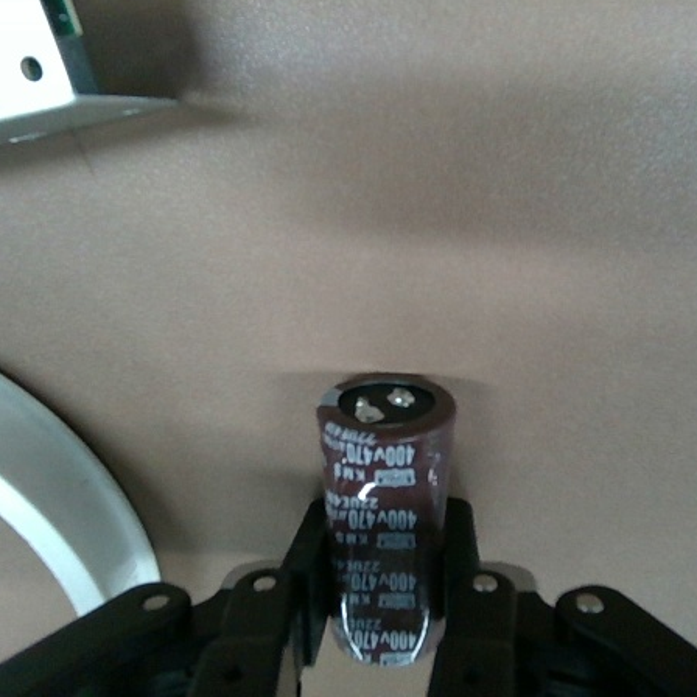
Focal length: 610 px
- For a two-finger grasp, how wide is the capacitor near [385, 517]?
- 2.5 centimeters.
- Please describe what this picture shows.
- A black robotic gripper holds a brown cylindrical capacitor above a plain beige surface, with part of a white ring and a metal bracket-like object visible at the left.
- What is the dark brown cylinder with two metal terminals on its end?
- An electrolytic capacitor
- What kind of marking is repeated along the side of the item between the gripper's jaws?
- White printed text and numbers
